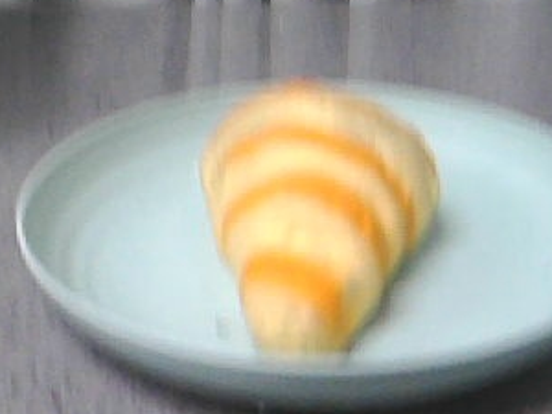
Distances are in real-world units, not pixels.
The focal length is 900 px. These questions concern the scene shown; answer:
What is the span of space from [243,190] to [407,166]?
2.22 inches

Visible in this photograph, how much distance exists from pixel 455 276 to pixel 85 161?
145mm

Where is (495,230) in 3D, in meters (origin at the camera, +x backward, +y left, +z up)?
(-0.328, -0.080, -0.009)

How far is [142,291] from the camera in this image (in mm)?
296

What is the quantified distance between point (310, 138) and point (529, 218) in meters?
0.095

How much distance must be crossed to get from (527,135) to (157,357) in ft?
0.621

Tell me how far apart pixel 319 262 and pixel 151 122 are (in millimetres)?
138

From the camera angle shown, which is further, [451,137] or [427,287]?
[451,137]

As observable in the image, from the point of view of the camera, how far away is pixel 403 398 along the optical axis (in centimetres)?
23.1

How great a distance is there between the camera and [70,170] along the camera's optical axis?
13.21 inches

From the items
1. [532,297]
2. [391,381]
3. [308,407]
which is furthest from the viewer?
[532,297]

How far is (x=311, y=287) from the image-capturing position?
0.255 metres

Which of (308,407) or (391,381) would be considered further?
(308,407)

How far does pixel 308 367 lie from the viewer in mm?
218

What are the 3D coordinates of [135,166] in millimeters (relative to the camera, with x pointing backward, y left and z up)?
(-362, 56, 16)

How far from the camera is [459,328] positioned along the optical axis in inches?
10.86

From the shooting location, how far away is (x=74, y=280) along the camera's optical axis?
0.963ft

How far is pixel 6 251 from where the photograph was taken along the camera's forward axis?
329mm

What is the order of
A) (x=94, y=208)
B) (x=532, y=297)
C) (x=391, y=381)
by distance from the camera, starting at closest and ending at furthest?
(x=391, y=381) < (x=532, y=297) < (x=94, y=208)

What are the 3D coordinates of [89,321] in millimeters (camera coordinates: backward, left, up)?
(-241, 50, -31)

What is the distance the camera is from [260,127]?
1.009 feet

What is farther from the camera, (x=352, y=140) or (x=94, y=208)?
(x=94, y=208)

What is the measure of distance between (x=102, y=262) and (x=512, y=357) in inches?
5.78
